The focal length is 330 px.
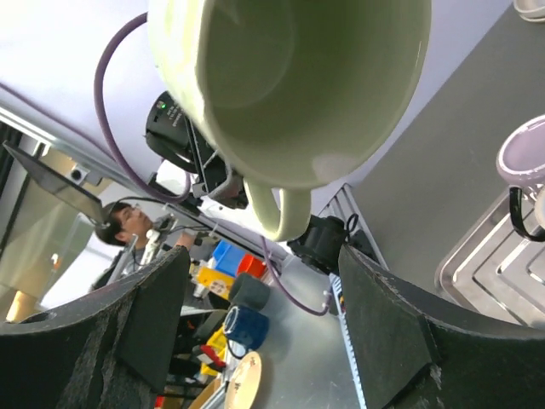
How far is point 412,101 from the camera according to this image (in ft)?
2.434

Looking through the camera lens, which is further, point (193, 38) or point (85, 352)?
point (193, 38)

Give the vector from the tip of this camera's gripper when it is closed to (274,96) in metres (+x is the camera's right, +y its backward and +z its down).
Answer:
(0.005, -0.026, -0.078)

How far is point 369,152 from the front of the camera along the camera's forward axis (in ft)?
0.448

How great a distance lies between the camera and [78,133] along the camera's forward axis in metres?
0.790

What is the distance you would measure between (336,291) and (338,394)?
0.632ft

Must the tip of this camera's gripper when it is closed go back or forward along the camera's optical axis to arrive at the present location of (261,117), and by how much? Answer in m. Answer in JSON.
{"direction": "forward", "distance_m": 0.021}

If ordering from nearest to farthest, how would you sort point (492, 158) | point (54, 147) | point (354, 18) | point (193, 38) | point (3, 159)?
point (193, 38) → point (354, 18) → point (492, 158) → point (54, 147) → point (3, 159)

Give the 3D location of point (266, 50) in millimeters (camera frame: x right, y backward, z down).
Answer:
(-3, -170, -80)

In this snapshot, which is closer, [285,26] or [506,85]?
[285,26]

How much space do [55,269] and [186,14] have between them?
453.2cm

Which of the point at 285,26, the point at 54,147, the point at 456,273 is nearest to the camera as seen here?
the point at 285,26

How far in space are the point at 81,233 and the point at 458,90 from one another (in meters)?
4.232

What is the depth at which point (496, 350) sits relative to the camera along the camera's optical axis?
1.86 inches

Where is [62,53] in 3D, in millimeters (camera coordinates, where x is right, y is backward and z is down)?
(-436, -685, -320)

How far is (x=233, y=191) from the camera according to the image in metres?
0.216

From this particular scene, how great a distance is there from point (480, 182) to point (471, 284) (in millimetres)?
157

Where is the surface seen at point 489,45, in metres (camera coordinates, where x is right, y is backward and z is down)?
(0.409, -0.622, -0.305)

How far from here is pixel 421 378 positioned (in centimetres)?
7.0

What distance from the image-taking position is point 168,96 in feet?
1.058

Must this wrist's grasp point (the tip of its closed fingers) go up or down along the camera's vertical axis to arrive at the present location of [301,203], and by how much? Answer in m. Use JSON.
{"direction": "up", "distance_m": 0.022}

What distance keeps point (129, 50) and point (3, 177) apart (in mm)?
4039

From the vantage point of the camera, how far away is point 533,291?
0.341 meters

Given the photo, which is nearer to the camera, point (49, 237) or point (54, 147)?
point (54, 147)

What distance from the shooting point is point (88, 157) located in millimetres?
807

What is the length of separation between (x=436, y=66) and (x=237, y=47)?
2.288ft

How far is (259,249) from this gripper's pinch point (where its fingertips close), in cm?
78.2
